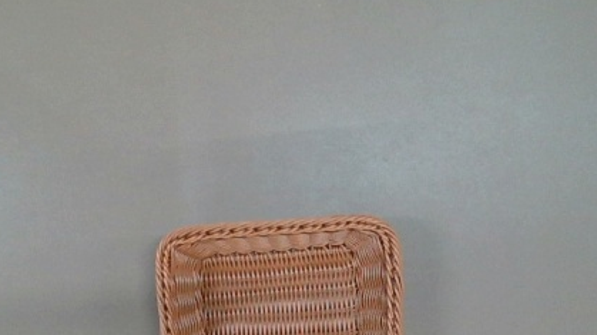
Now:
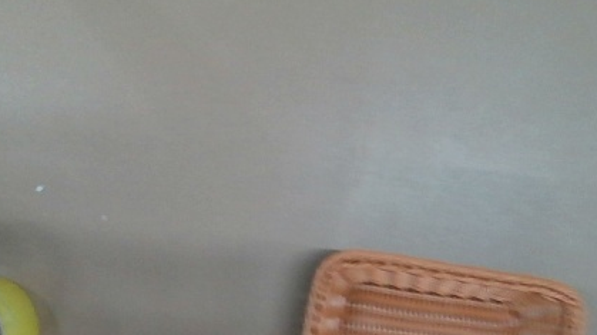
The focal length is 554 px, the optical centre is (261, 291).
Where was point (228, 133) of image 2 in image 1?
[63, 150]
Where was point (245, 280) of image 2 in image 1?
[109, 276]
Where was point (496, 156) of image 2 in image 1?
[301, 116]
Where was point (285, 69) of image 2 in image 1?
[98, 82]
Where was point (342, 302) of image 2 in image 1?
[195, 278]
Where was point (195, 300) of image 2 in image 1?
[70, 303]
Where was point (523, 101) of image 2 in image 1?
[312, 63]
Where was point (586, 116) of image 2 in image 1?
[371, 63]
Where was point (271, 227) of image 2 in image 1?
[120, 224]
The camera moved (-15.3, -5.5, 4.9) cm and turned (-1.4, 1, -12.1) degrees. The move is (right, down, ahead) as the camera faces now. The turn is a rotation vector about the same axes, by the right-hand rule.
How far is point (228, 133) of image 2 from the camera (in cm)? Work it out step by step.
Match in image 1: (63, 150)
Lens distortion: small
Corrected for the turn = (63, 150) rotated by (1.4, -1, 12.1) degrees = (87, 95)
Disparity in x = 87 - 228 = -141 px
Pixels from centre = 87 - 261 = -174 px
Depth = (focal length * move right - pixels from centre * move ahead) / disparity = (554 * (-15.3) - (-174) * 4.9) / (-141) = (-8476.2 - (-852.6)) / (-141) = -7623.6 / (-141) = 54.1 cm
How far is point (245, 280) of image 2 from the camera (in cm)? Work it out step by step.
Match in image 1: (109, 276)
Lens distortion: small
Corrected for the turn = (109, 276) rotated by (1.4, -1, 12.1) degrees = (106, 230)
Disparity in x = 106 - 245 = -139 px
Pixels from centre = 106 - 261 = -155 px
Depth = (focal length * move right - pixels from centre * move ahead) / disparity = (554 * (-15.3) - (-155) * 4.9) / (-139) = (-8476.2 - (-759.5)) / (-139) = -7716.7 / (-139) = 55.5 cm
